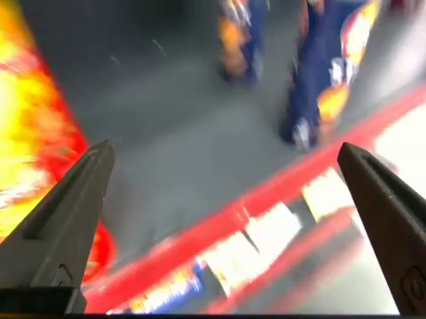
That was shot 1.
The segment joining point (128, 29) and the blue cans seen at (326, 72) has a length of 0.306 m.
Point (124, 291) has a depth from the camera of 0.294 m.
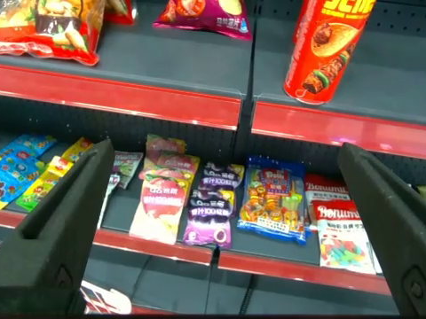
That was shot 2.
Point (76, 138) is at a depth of 0.850 m.
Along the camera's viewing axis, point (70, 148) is 0.795 m out.
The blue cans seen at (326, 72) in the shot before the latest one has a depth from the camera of 0.310 m.
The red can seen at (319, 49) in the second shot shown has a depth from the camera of 0.327 m.
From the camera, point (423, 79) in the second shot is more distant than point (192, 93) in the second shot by 0.062 m.
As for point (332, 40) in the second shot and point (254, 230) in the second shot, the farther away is point (254, 230) in the second shot.
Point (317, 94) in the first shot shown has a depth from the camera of 0.332 m.
